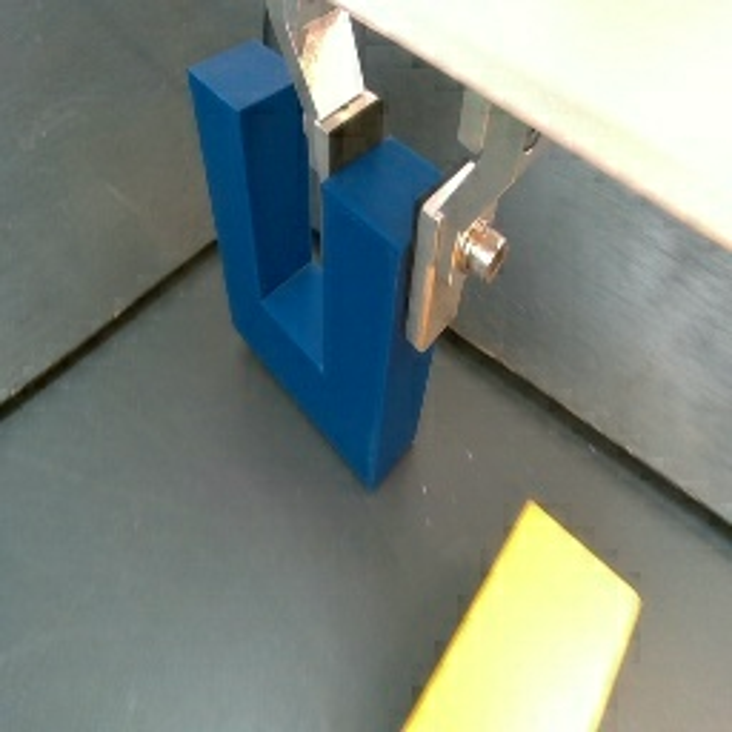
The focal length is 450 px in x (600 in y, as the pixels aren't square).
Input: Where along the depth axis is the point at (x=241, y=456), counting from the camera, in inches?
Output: 8
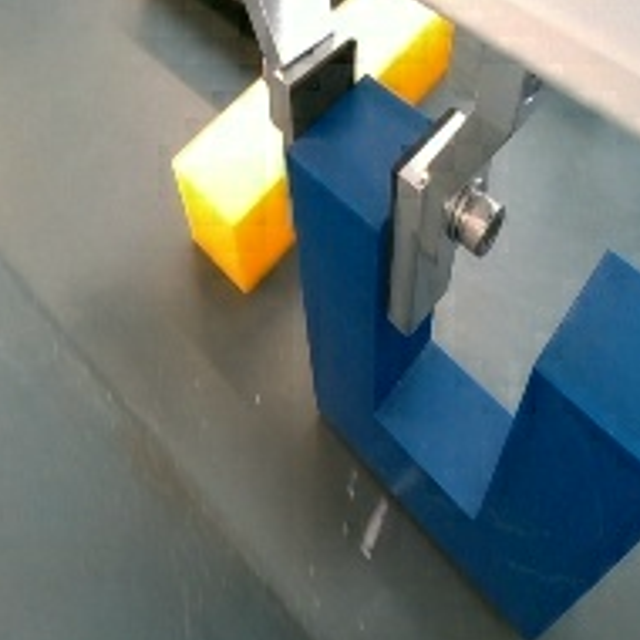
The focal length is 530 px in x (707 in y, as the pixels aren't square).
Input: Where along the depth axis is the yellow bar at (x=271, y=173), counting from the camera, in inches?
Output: 9
